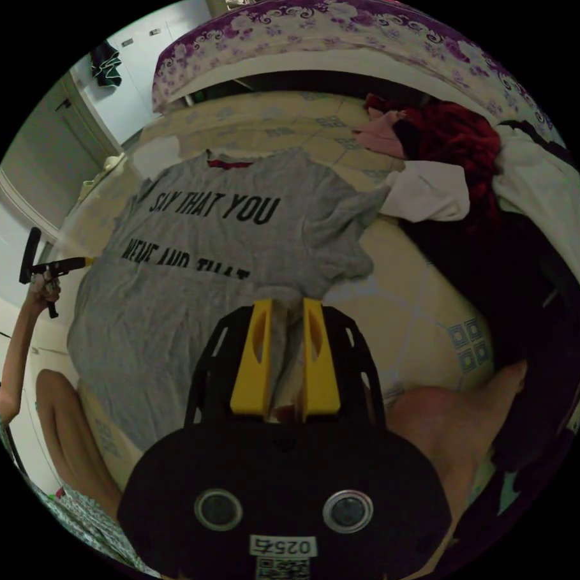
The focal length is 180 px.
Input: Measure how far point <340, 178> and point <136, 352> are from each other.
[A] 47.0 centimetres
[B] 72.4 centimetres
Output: [A]
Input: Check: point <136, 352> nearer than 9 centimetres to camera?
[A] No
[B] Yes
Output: [A]
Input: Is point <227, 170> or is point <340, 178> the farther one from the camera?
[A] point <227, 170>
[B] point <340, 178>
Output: [A]
